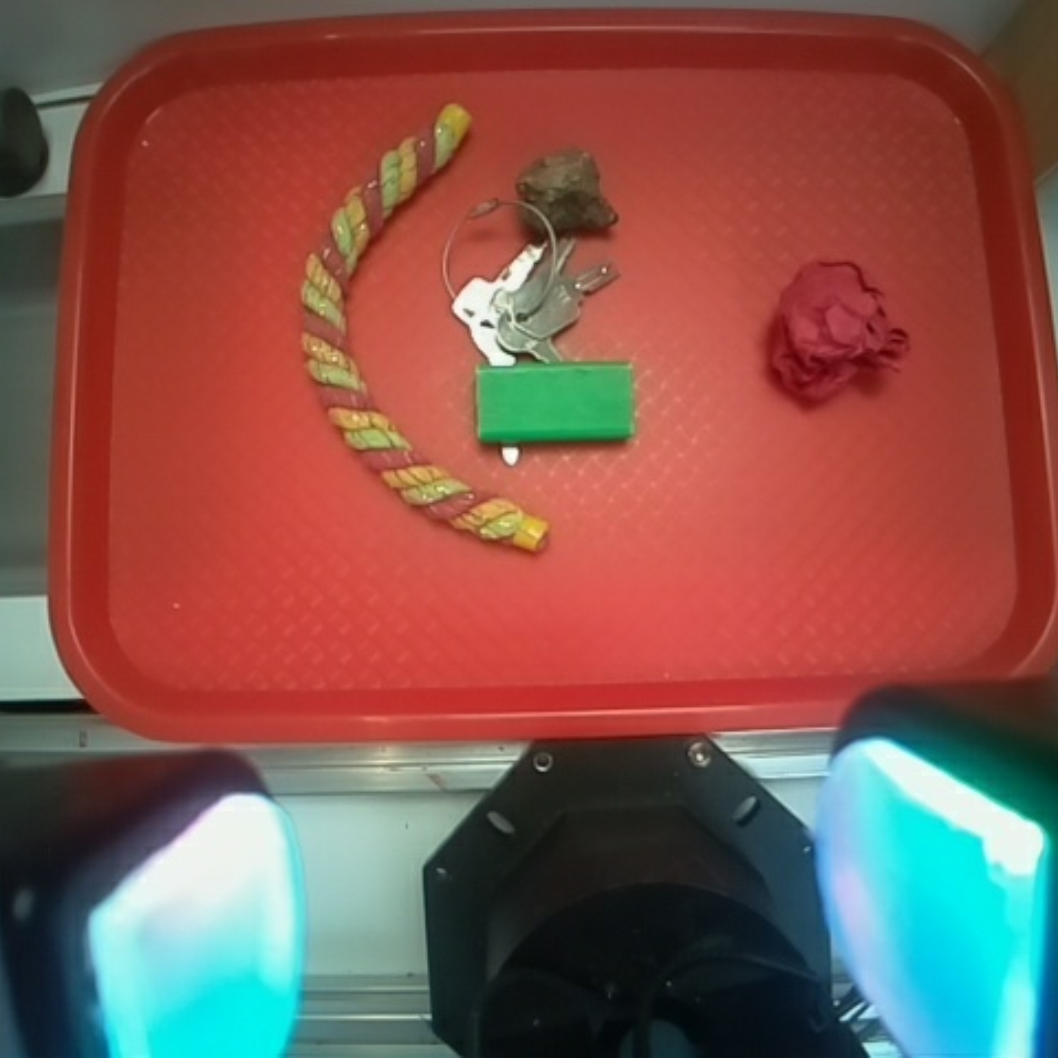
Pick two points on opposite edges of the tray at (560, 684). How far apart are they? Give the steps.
Physical size ≈ 41.4 cm
Edge pixels: (59, 386), (1053, 361)
Apparent size = sqrt((1053 - 59)^2 + (386 - 361)^2) = 994 px
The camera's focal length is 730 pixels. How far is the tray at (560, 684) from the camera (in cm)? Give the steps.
Distance = focal length * physical size / apparent size = 730 * 41.4 / 994 = 30.4 cm
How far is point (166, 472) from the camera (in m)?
0.30
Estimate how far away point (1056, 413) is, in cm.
29.3
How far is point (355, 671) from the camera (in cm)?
29.5
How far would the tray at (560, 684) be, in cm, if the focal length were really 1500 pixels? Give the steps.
Distance = focal length * physical size / apparent size = 1500 * 41.4 / 994 = 62.5 cm
